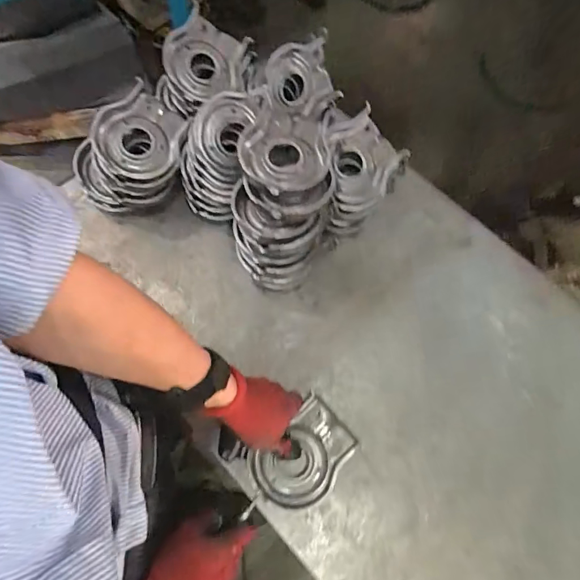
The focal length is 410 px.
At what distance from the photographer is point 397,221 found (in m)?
0.61

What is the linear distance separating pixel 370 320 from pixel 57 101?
145.2cm

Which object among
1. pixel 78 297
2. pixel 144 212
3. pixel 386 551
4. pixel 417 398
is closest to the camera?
pixel 78 297

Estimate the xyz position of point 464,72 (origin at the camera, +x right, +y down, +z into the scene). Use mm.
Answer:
(649, -811, 1536)

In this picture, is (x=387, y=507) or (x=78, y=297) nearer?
(x=78, y=297)

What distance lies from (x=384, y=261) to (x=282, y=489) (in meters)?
0.33

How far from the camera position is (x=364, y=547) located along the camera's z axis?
0.46 m

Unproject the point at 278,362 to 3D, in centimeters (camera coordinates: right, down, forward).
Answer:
(-1.5, 9.5, 54.4)

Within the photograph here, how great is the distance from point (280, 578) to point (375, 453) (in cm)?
77.5

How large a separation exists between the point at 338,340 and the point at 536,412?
263 mm

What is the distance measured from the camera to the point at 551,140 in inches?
62.25

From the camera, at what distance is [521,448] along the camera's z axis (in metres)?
0.50

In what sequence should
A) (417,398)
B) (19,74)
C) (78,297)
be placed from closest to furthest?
(78,297) → (417,398) → (19,74)

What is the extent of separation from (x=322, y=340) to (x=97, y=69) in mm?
1418

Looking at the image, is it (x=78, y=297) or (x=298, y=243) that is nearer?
(x=78, y=297)

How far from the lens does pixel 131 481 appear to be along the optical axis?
342mm

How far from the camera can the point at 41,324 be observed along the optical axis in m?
0.27

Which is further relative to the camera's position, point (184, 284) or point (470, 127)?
point (470, 127)

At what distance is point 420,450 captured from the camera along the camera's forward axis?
1.668 feet

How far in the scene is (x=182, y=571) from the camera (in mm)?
402

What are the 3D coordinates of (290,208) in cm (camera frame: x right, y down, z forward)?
(0.1, -9.3, 47.1)

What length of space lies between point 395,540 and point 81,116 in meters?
1.30

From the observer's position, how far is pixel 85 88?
4.739ft
